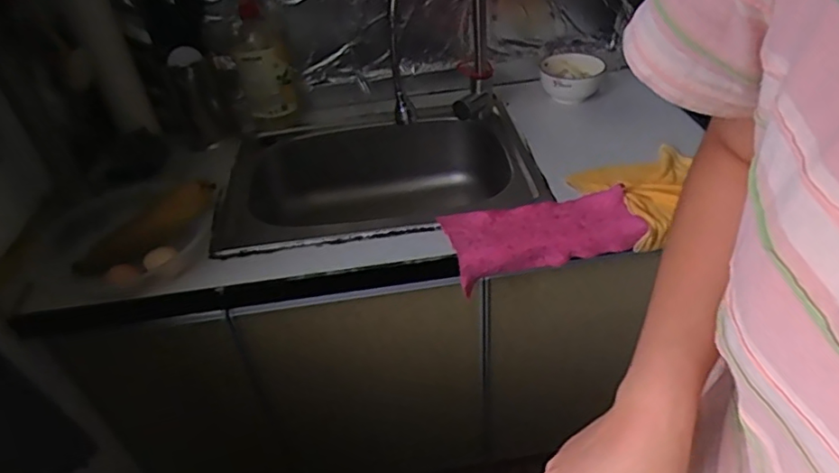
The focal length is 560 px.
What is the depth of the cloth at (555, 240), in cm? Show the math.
Opposite edges: (459, 277), (647, 223)
Actual span ≈ 29.4 cm
Span in pixels = √((647 - 459)² + (277 - 223)²) = 196 px
Depth = focal length · actual span / span in pixels = 560 · 29.4 / 196 = 84.0 cm
